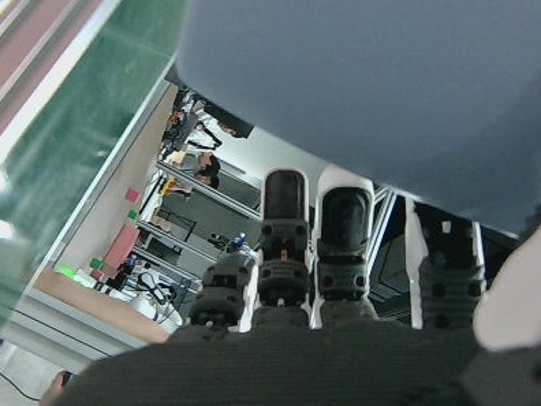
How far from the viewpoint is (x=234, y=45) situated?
4.58 inches

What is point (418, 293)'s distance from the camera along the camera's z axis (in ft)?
0.566

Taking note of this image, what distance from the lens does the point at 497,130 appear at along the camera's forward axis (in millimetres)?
105

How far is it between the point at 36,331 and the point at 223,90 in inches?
26.18

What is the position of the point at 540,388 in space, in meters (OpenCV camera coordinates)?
(0.029, 0.020, 0.069)

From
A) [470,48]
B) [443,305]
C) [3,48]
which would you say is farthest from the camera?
[3,48]

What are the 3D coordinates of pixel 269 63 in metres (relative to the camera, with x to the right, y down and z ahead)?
(0.000, -0.026, 0.115)

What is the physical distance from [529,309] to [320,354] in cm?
2.8

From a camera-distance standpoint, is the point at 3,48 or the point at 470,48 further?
the point at 3,48

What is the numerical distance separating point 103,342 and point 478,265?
0.628 metres

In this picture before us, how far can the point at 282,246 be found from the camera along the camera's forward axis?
0.208 m

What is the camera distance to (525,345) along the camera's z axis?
0.073 m

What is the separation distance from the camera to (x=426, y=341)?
9.0cm

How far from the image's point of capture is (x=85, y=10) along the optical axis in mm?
342

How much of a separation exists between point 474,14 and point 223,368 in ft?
0.216

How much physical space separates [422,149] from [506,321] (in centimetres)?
4.3

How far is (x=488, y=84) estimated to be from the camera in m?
0.101

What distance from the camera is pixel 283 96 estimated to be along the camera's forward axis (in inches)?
4.66

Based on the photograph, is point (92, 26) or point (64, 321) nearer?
point (92, 26)

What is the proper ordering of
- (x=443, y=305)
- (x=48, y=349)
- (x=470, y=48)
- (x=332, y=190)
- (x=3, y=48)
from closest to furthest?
(x=470, y=48), (x=443, y=305), (x=332, y=190), (x=3, y=48), (x=48, y=349)

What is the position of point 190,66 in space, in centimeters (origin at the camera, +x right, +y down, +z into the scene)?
(-1.6, -2.7, 12.4)

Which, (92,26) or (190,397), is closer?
(190,397)

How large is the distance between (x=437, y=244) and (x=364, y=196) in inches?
1.84
